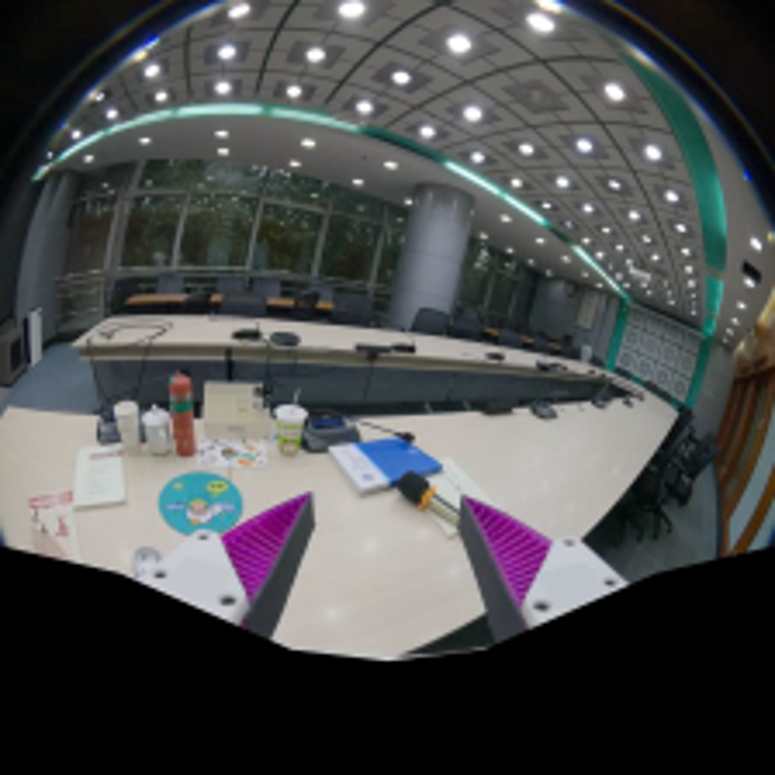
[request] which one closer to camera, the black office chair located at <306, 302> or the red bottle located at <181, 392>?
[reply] red bottle
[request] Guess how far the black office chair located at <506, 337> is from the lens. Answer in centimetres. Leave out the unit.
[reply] 454.3
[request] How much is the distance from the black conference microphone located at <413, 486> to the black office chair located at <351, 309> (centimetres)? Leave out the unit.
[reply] 314.4
